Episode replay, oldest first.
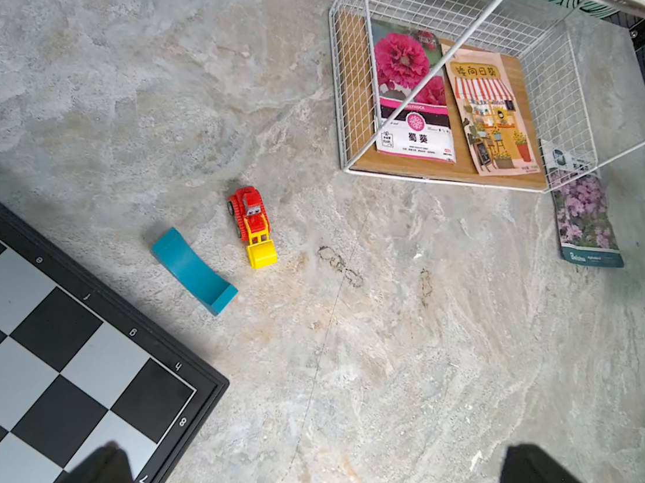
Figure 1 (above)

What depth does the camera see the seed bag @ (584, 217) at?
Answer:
That's 56.2 centimeters.
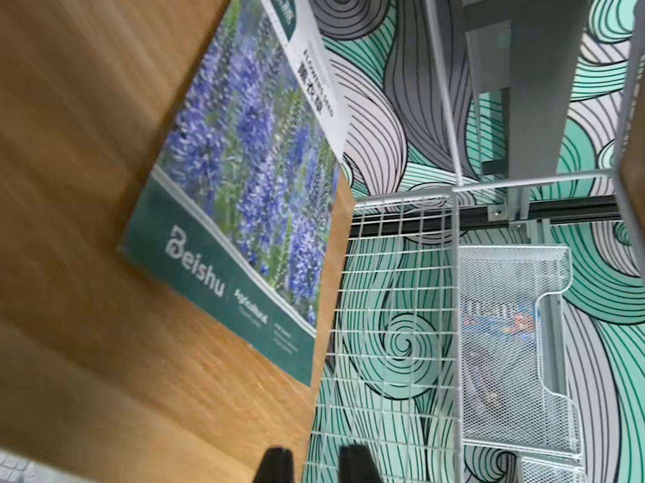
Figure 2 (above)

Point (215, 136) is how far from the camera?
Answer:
I'd estimate 13.8 centimeters.
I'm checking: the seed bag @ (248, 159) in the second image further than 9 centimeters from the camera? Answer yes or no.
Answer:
Yes.
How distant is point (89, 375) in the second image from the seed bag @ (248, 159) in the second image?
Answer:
Straight line: 9.3 centimeters.
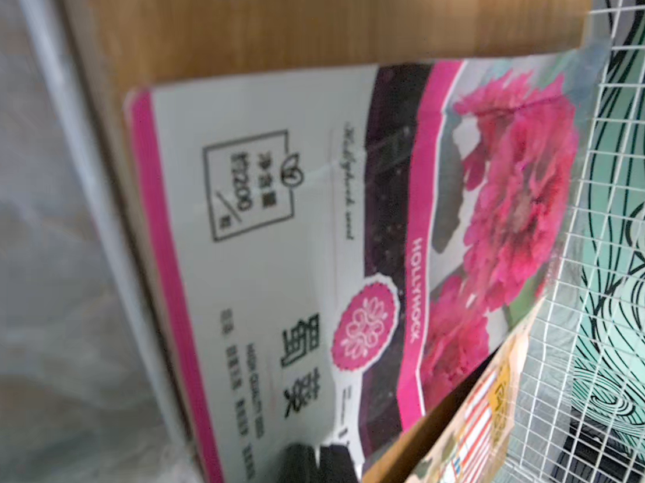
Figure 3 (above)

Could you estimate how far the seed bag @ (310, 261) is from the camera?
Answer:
8.3 centimeters.
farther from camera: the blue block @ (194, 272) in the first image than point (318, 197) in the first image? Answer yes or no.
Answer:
No.
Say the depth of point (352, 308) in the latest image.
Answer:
9.6 centimeters.
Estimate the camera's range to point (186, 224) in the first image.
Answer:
I'd say 35.9 centimeters.
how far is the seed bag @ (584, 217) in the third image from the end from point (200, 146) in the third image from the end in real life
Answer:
Best guess: 52.6 centimeters.
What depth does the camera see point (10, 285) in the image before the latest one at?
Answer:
7.8 centimeters.
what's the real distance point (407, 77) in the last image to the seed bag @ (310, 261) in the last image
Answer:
The distance is about 4.3 centimeters.
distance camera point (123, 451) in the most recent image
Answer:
Roughly 8.0 centimeters.
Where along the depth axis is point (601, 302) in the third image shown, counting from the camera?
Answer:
Its depth is about 41.1 centimeters.
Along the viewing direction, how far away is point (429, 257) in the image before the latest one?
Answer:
Looks like 73.7 centimeters.
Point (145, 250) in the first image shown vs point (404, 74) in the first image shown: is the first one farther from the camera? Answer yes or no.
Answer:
No.
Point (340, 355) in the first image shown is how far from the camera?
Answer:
38.8 centimeters, roughly.
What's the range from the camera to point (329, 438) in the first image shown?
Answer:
Around 36.4 centimeters.
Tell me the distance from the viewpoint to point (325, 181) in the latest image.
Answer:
The depth is 8.0 centimeters.
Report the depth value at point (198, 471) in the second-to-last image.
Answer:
About 12.1 centimeters from the camera.
